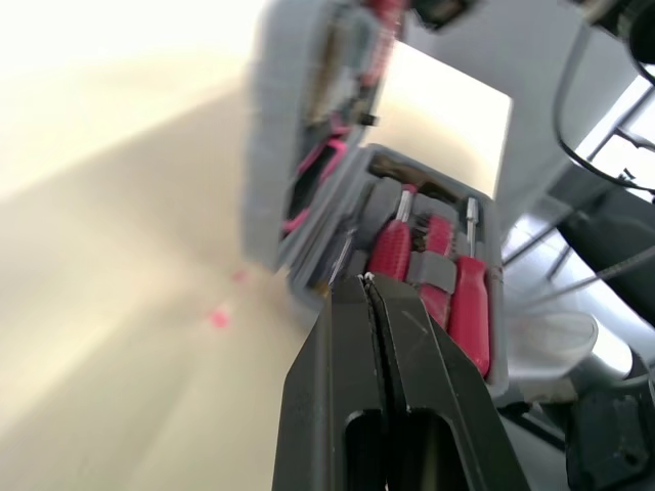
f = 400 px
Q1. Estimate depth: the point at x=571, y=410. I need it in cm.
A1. 35.1 centimeters

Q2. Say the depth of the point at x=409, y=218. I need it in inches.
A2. 9.8 inches

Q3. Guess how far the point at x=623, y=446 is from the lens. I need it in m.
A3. 0.285 meters

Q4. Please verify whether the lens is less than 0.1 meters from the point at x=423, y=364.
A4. yes

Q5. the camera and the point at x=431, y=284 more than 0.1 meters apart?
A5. yes

